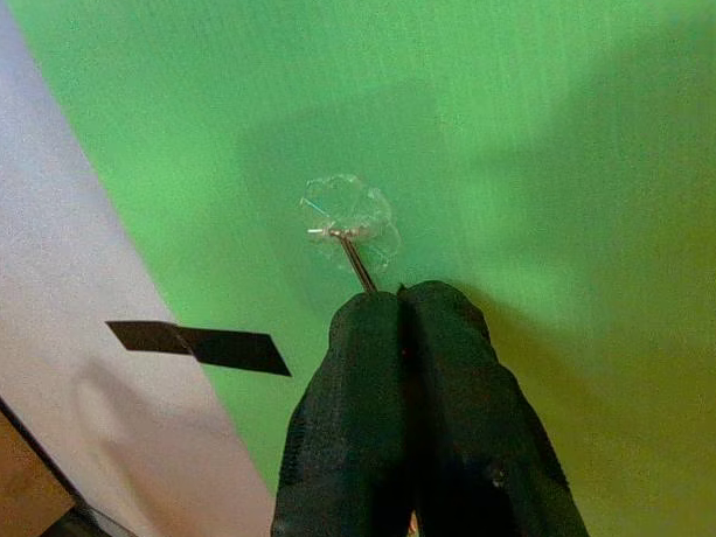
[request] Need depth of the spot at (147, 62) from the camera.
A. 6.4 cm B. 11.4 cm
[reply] B
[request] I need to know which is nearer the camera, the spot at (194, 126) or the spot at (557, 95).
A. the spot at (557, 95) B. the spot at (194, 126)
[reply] A
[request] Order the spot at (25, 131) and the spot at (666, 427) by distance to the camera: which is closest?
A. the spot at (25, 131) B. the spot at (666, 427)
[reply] B
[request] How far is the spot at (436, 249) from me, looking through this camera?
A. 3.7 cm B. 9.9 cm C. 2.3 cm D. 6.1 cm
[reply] B
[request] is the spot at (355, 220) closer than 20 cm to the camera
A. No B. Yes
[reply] B
